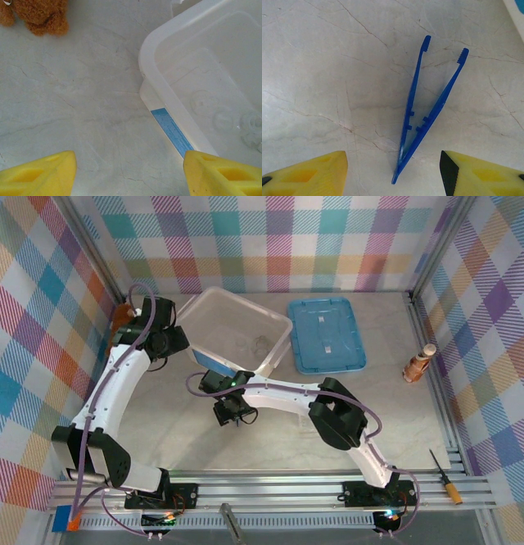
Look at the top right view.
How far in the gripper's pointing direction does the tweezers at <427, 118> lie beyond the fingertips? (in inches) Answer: The tweezers at <427, 118> is 1.1 inches ahead.
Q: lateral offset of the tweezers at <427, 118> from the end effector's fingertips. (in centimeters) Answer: Roughly 2.4 centimeters to the right.
